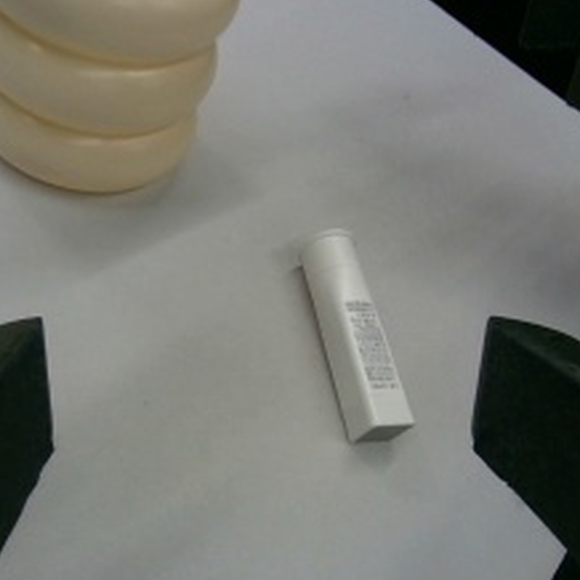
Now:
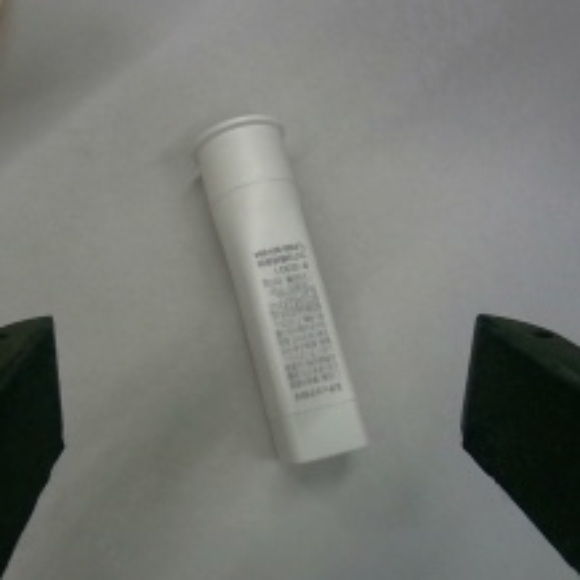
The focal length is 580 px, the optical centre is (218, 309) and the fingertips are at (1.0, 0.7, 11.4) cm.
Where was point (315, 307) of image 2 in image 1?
[380, 339]
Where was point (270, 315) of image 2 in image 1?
[354, 338]
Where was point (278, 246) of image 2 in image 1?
[358, 301]
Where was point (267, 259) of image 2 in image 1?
[352, 307]
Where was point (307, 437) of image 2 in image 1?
[378, 410]
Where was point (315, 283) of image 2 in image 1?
[379, 326]
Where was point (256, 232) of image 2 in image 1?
[345, 292]
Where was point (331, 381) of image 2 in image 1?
[391, 381]
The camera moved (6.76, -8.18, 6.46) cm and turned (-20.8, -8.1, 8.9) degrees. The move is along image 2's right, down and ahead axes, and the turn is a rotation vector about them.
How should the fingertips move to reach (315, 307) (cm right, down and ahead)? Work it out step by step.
Match in image 1: (380, 339)
Lens distortion: small
With the camera's turn undone = (380, 339) rotated by (20.8, 8.1, -8.9) degrees = (471, 82)
Parallax in y = 82 − 307 = -225 px
Pixels from centre = 82 − 309 = -227 px
Depth = (focal length × move down − pixels from centre × move ahead) / parallax = (580 × (-8.18) − (-227) × 6.46) / (-225) = (-4744.4 − (-1466.42)) / (-225) = -3277.98 / (-225) = 14.6 cm
Right of the camera = (x − centre x) × depth / focal length = (315 − 218) × 14.6 / 580 = 2.4 cm
Down from the camera = (y − centre y) × depth / focal length = (307 − 309) × 14.6 / 580 = -0.1 cm
Offset = (right, down, depth) − fingertips = (2.4, -0.1, 14.6) − (1.0, 0.7, 11.4) = (1.4, -0.8, 3.2) cm
Between the fingers? no
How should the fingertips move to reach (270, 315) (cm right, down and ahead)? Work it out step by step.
Match in image 1: (354, 338)
Lens distortion: small
With the camera's turn undone = (354, 338) rotated by (20.8, 8.1, -8.9) degrees = (441, 87)
Parallax in y = 87 − 315 = -228 px
Pixels from centre = 87 − 309 = -222 px
Depth = (focal length × move down − pixels from centre × move ahead) / parallax = (580 × (-8.18) − (-222) × 6.46) / (-228) = (-4744.4 − (-1434.12)) / (-228) = -3310.28 / (-228) = 14.5 cm
Right of the camera = (x − centre x) × depth / focal length = (270 − 218) × 14.5 / 580 = 1.3 cm
Down from the camera = (y − centre y) × depth / focal length = (315 − 309) × 14.5 / 580 = 0.1 cm
Offset = (right, down, depth) − fingertips = (1.3, 0.1, 14.5) − (1.0, 0.7, 11.4) = (0.3, -0.6, 3.1) cm
Between the fingers? no
